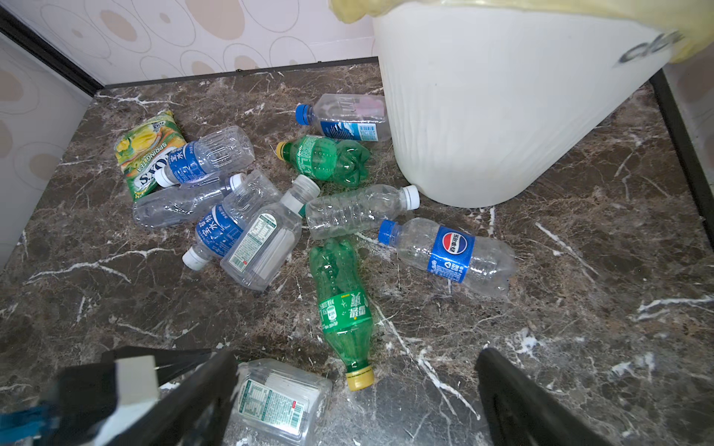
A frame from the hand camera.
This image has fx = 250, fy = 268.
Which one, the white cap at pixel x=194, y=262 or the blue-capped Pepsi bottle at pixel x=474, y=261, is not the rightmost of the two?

The white cap.

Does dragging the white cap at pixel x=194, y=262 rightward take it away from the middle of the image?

No.

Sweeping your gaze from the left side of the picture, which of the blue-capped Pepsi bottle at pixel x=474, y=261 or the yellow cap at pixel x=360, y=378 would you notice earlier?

The yellow cap.

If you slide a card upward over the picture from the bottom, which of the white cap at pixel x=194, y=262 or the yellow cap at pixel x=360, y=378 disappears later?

The white cap.

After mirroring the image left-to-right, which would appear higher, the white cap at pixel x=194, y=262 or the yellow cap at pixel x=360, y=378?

The white cap.

